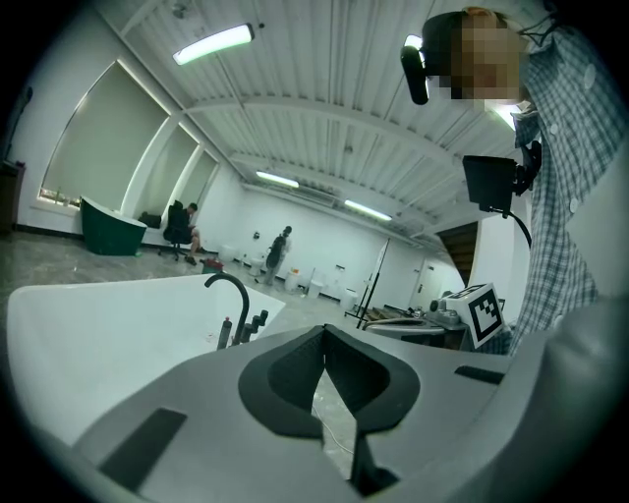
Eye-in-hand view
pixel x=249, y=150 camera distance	3.25 m
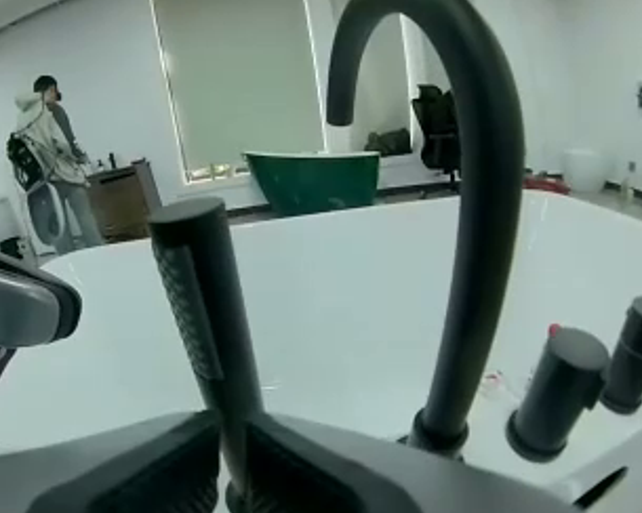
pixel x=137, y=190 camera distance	2.83 m
